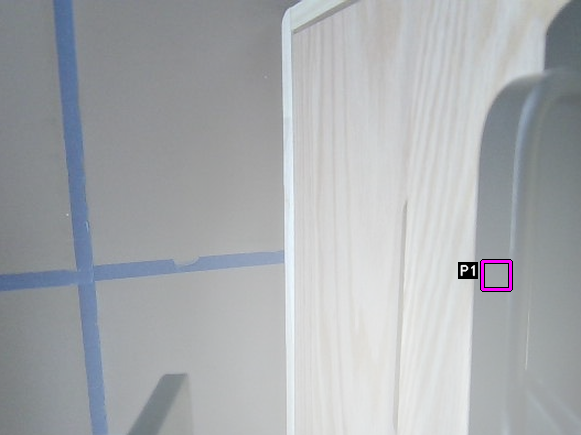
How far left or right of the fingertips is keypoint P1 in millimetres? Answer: Right: 35 millimetres.
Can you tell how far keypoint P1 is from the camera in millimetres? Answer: About 125 millimetres.
